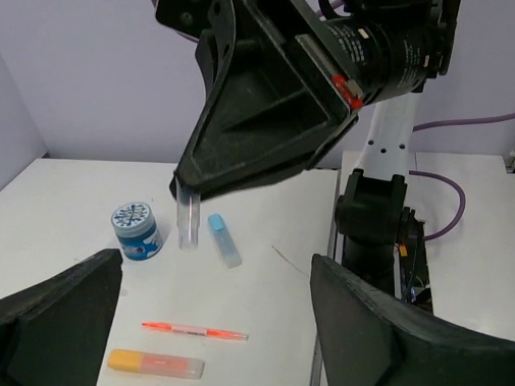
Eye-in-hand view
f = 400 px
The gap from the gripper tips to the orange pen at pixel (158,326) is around 16.4 inches.
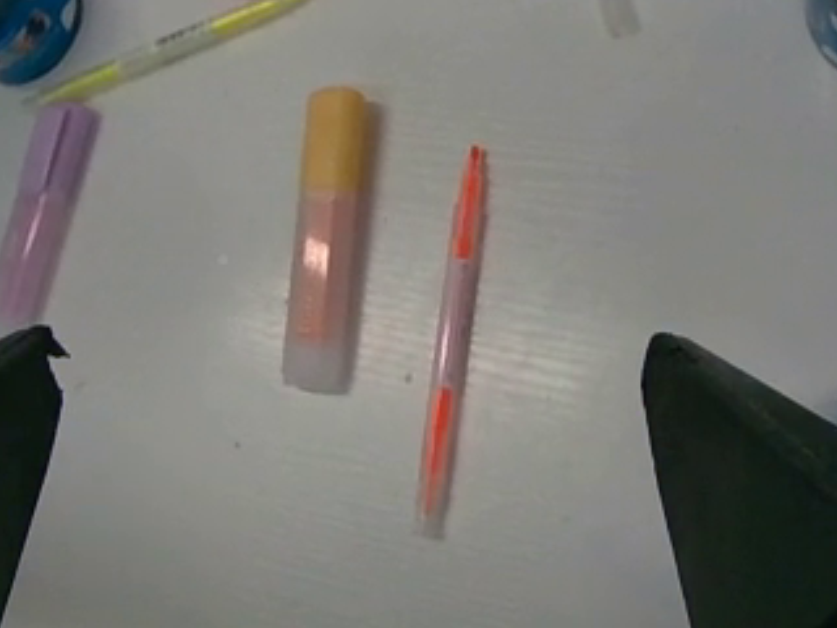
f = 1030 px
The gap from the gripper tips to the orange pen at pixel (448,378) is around 9.1 inches.
